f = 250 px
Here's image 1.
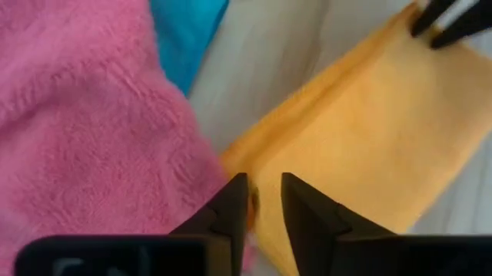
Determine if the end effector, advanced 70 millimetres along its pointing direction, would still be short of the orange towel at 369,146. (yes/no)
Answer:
No.
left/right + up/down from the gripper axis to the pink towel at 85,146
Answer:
Left by 76 millimetres; up by 17 millimetres.
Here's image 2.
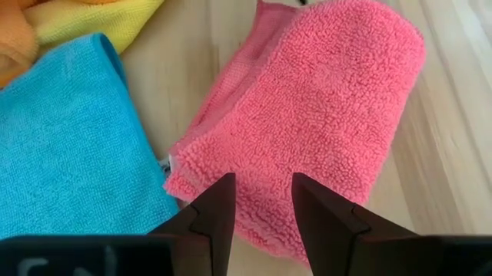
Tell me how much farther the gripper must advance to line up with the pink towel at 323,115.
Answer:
About 32 millimetres.
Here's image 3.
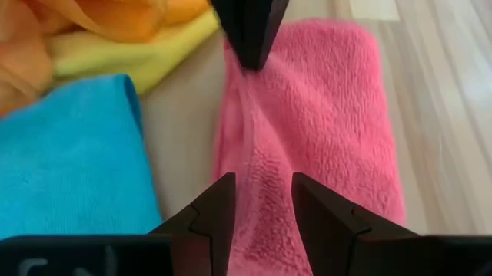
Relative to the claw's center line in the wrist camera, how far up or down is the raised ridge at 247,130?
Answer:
Up by 15 millimetres.
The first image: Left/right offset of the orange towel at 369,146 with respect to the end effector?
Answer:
Right by 64 millimetres.
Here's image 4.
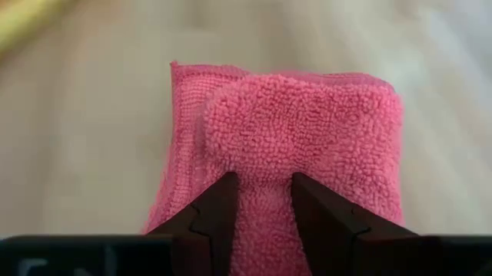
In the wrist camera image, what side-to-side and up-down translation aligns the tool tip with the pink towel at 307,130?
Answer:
Right by 17 millimetres; up by 21 millimetres.
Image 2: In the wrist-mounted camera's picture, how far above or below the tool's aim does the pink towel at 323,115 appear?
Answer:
Up by 21 millimetres.
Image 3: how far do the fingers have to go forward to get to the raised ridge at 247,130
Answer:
About 25 millimetres.
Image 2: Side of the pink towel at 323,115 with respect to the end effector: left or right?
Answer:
Right.
